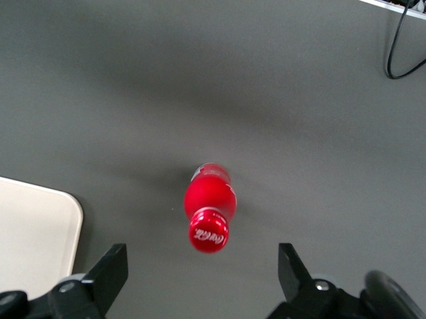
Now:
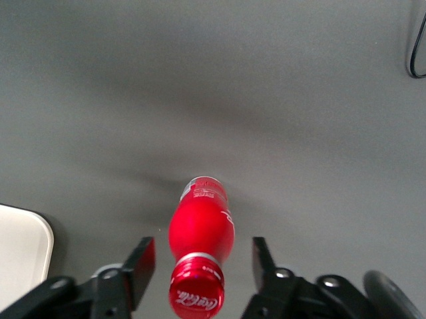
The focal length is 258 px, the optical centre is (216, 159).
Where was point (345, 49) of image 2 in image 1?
[332, 54]
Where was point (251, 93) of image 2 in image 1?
[251, 92]
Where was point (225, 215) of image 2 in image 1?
[229, 187]
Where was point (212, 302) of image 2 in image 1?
[220, 238]
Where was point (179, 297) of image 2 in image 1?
[196, 233]
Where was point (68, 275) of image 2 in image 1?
[94, 247]
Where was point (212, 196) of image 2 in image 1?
[218, 174]
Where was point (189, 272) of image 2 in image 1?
[202, 217]
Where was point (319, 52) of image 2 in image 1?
[309, 57]
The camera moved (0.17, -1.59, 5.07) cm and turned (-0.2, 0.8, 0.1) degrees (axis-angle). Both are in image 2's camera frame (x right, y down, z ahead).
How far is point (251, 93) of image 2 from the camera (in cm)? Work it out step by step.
In image 1: (251, 92)
Lens distortion: small
Without the rotation = (251, 92) rotated by (0.2, -0.8, -0.1) degrees = (247, 91)
Shift in x = 247 - 251 = -4 px, too small to triangulate
Estimated depth: about 28.8 cm
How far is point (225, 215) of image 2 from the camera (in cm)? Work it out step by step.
In image 1: (229, 187)
Lens distortion: small
Without the rotation = (229, 187) rotated by (0.2, -0.8, -0.1) degrees = (225, 186)
Shift in y = 186 - 215 = -29 px
Pixels from centre = 186 - 159 = 27 px
Depth = (focal length * move down - pixels from centre * move ahead) / shift = (258 * (-1.59) - 27 * 5.07) / (-29) = (-410.22 - 136.89) / (-29) = -547.11 / (-29) = 18.9 cm
